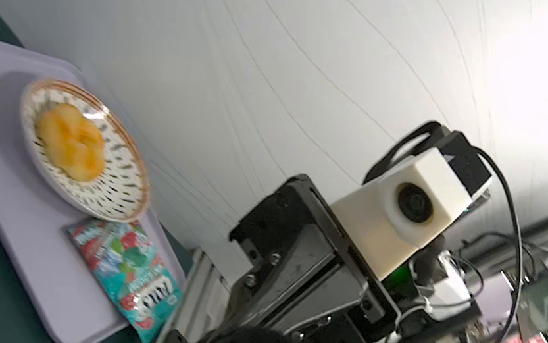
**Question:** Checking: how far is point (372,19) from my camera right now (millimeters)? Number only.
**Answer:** 684

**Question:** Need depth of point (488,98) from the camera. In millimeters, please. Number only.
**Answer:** 702

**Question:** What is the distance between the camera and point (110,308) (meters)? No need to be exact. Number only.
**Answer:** 0.57

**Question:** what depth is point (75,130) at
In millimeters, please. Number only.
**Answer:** 624

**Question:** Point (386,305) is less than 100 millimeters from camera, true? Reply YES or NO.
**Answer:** NO.

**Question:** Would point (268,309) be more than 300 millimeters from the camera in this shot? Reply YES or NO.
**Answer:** NO.

